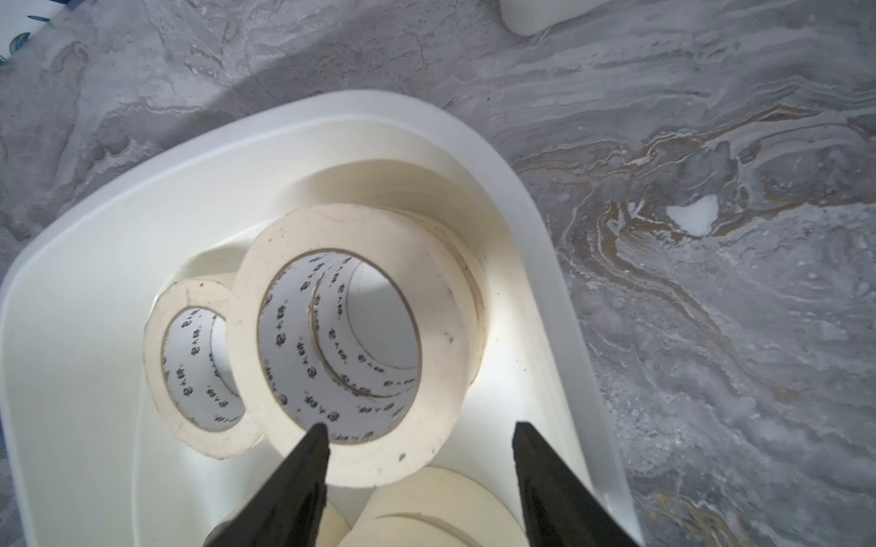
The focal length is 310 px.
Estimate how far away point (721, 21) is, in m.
0.150
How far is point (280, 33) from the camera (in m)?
0.218
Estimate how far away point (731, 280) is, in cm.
15.2
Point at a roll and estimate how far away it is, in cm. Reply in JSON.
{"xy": [187, 367], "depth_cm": 23.3}
